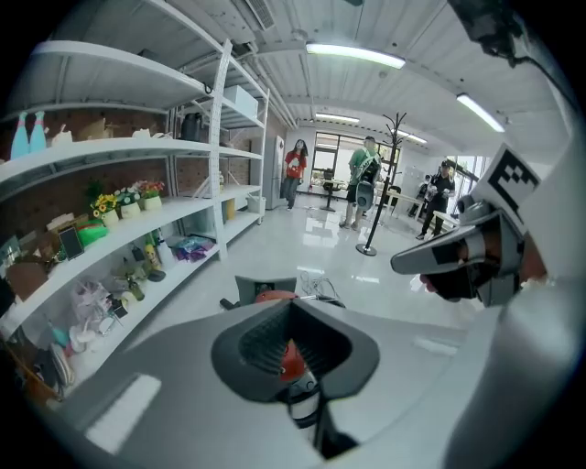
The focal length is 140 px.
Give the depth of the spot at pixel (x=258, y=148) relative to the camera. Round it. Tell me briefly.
2.4 metres or so.
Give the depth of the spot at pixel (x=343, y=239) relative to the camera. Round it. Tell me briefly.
1.9 metres or so.
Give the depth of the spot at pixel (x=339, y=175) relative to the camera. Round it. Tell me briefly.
5.0 metres or so.
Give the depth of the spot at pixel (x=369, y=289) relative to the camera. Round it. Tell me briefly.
1.1 metres or so.
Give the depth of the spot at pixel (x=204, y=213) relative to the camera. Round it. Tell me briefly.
1.2 metres or so.
